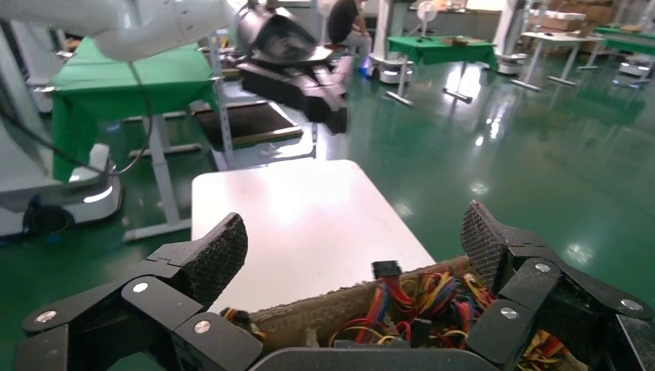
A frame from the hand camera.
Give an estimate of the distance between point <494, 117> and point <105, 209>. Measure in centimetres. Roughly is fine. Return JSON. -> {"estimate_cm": 310}
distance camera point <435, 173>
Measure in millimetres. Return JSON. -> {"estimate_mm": 2228}
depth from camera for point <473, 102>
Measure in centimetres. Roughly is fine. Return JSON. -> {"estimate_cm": 341}
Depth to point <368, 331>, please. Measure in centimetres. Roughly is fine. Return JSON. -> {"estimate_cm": 38}
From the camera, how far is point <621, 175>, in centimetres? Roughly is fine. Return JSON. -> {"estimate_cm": 227}
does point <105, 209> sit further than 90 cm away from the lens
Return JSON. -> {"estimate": true}
